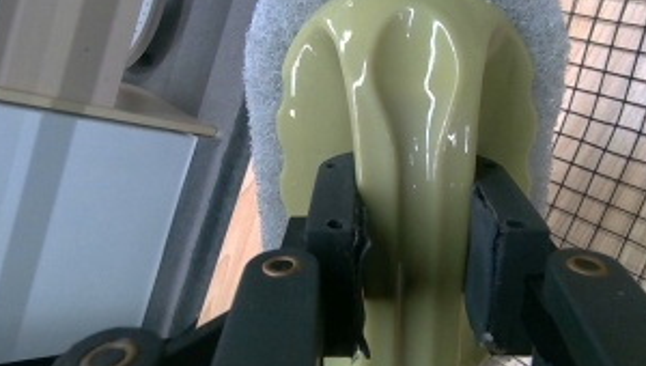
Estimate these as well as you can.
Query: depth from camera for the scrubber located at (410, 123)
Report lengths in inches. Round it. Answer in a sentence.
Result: The camera sees the scrubber located at (410, 123) at a depth of 3 in.
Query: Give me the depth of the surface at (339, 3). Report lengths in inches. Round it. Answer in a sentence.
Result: From the lens, the surface at (339, 3) is about 4 in away.
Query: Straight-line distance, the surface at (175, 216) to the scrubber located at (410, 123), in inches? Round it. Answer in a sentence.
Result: The straight-line distance between the surface at (175, 216) and the scrubber located at (410, 123) is 55 in.
